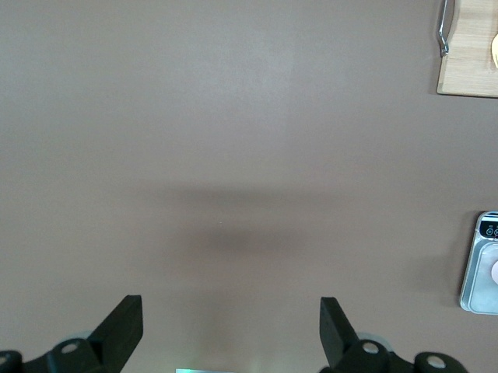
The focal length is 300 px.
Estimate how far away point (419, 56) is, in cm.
50.7
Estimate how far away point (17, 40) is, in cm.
50.9
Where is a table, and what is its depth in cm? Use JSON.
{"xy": [229, 314], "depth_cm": 61.5}
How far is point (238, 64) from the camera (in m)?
0.513
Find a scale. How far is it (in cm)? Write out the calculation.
Pixel: (482, 264)
Edges: (478, 217), (478, 313)
Size in the image = 313 - 217 = 96 px
Actual size ≈ 18.9 cm
Distance from the camera = focal length * actual size / size in the image = 300 * 18.9 / 96 = 59.1 cm
